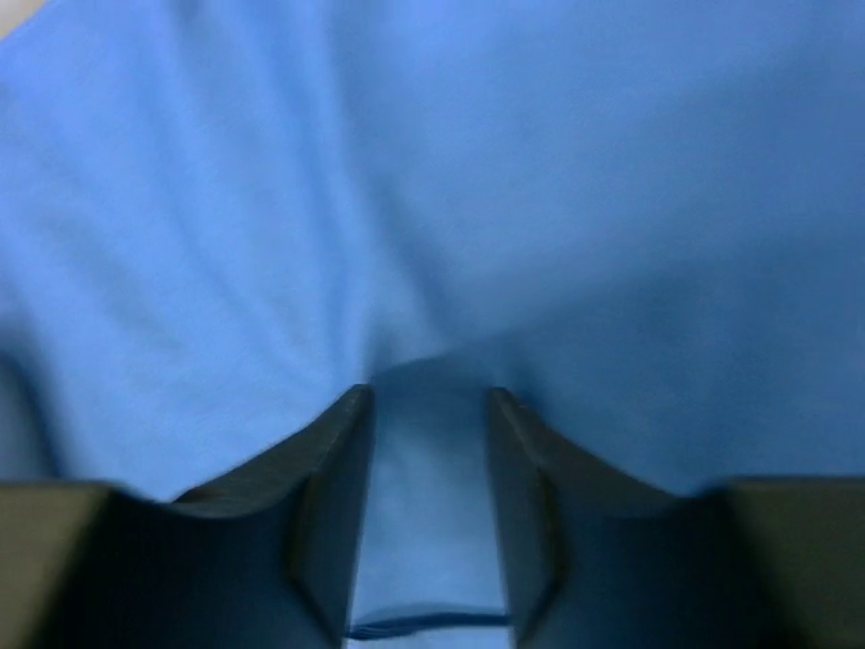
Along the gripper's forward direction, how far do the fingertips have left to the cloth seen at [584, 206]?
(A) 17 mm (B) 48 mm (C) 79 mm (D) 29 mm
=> D
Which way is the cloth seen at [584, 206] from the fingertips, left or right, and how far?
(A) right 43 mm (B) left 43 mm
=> A
